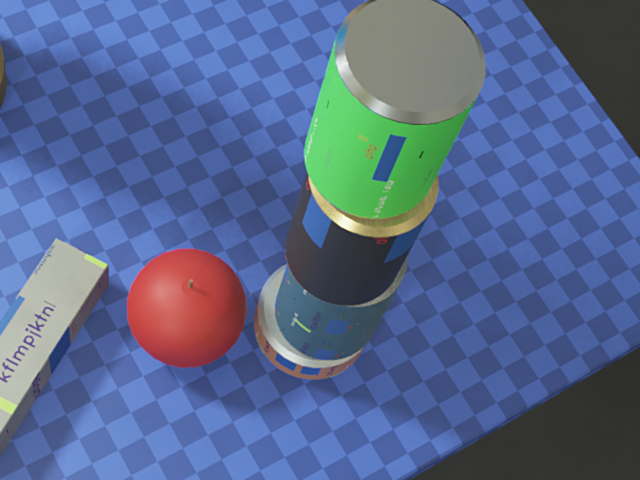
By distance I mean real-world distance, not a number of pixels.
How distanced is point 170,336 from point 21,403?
109 mm

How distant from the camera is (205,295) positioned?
2.698 feet

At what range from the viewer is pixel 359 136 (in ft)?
1.937

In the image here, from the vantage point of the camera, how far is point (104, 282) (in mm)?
878

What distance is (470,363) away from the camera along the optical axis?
0.914 m

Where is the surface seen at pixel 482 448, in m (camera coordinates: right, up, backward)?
(0.205, -0.263, -1.537)

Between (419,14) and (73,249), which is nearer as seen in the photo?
(419,14)

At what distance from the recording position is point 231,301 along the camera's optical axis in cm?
83.3

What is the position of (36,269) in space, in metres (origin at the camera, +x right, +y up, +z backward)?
(-0.198, -0.021, -0.852)

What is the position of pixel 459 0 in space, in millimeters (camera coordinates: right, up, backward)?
(121, 208, -1056)

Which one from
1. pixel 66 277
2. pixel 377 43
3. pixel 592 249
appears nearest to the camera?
pixel 377 43

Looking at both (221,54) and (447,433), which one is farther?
(221,54)

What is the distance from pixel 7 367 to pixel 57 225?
0.133 metres

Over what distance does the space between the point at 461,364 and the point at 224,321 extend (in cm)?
19.5

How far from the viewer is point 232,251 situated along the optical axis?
0.923 m

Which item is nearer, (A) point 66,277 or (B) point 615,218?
(A) point 66,277

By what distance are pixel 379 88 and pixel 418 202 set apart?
11.1 cm

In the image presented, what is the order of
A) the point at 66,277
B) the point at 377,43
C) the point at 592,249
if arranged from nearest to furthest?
the point at 377,43, the point at 66,277, the point at 592,249

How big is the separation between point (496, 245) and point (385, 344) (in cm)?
12.7

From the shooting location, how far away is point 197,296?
0.820 m

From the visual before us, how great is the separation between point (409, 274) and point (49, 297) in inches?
10.75

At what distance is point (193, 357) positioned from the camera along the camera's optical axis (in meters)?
0.832

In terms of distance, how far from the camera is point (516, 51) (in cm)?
104.2
